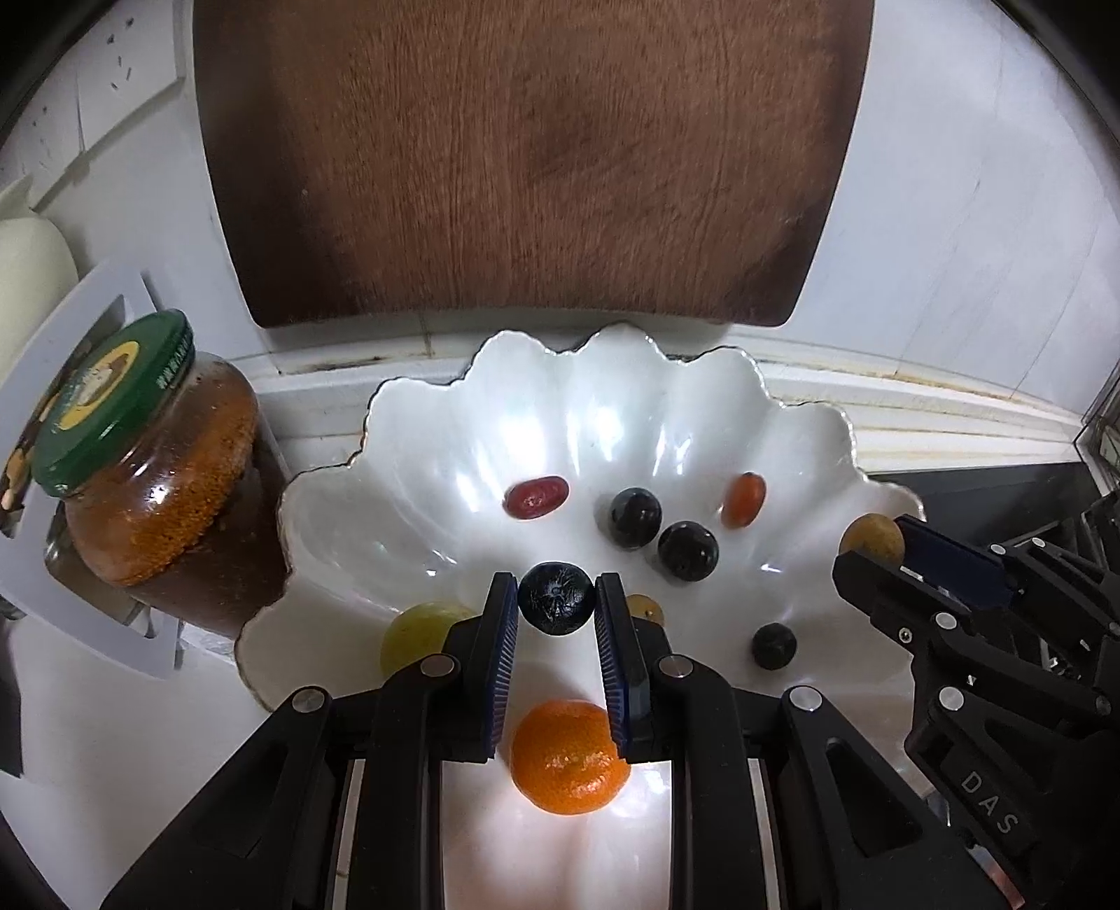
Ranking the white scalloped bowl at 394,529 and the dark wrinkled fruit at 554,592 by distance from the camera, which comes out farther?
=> the white scalloped bowl
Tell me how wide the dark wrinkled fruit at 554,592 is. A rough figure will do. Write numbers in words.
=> two centimetres
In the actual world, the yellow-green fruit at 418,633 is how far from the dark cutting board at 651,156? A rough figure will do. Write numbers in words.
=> nineteen centimetres
